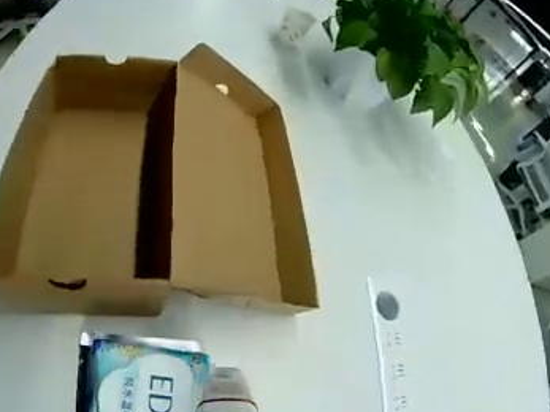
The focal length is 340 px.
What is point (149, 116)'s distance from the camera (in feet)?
1.38

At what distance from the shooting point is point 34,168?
29.2 cm

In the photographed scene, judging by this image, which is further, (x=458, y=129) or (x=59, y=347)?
(x=458, y=129)

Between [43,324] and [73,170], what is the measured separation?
17.9 cm

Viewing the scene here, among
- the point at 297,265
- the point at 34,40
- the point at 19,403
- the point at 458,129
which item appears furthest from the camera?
the point at 458,129

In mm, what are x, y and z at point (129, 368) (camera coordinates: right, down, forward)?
(-104, 113, 201)

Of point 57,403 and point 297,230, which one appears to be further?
point 297,230

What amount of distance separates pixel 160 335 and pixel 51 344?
10.6cm

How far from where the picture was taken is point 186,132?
1.039 ft

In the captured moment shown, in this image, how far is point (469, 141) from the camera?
3.109 ft

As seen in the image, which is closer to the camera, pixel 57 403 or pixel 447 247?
pixel 57 403

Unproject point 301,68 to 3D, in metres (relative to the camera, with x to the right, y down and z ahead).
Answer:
(0.063, -0.296, 0.674)

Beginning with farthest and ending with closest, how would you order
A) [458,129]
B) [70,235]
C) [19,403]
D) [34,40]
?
[458,129] > [34,40] > [70,235] > [19,403]

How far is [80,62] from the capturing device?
1.088 ft

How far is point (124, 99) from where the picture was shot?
399 mm

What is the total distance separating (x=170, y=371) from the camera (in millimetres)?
214

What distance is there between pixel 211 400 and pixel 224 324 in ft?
0.64

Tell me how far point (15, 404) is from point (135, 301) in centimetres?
15.3

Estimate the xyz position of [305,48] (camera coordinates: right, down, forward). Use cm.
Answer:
(8.1, -38.8, 75.2)

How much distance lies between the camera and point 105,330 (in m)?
0.26

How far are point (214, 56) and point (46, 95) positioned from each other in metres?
0.20

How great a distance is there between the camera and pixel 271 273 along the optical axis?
35.3 centimetres

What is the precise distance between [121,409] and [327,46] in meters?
0.89
